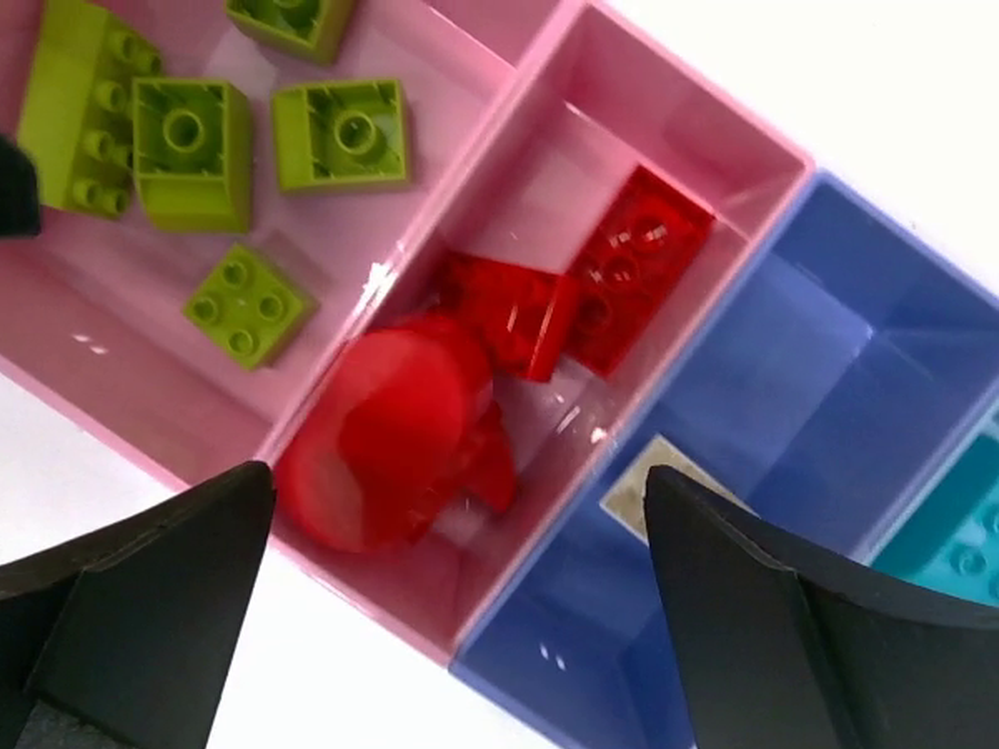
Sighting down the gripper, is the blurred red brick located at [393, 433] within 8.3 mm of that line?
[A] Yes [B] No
B
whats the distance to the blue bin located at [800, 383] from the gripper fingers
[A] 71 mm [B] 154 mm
B
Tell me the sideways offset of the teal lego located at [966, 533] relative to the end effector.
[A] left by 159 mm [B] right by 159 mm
B
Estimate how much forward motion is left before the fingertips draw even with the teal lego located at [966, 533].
18 mm.
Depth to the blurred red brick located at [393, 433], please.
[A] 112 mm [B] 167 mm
B
